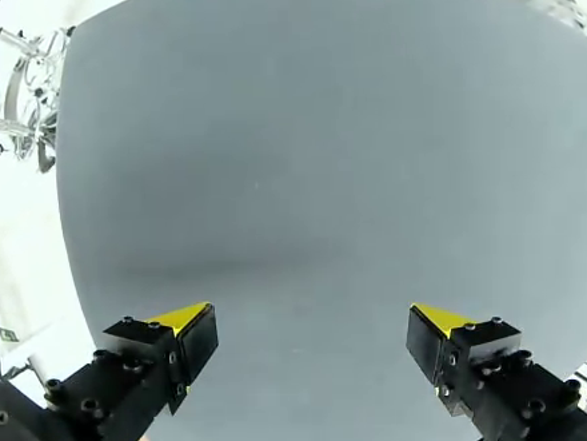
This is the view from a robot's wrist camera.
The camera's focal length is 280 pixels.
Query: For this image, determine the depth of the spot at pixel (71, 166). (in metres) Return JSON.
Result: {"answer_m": 0.225}
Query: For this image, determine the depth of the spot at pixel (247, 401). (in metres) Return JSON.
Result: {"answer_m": 0.255}
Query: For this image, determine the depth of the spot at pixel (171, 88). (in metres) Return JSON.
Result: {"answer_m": 0.225}
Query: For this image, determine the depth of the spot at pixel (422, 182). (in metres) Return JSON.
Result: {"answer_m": 0.242}
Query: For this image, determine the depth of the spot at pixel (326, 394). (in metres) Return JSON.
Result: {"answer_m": 0.258}
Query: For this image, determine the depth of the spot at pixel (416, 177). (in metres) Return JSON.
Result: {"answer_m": 0.241}
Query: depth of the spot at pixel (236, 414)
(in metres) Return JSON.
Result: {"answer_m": 0.256}
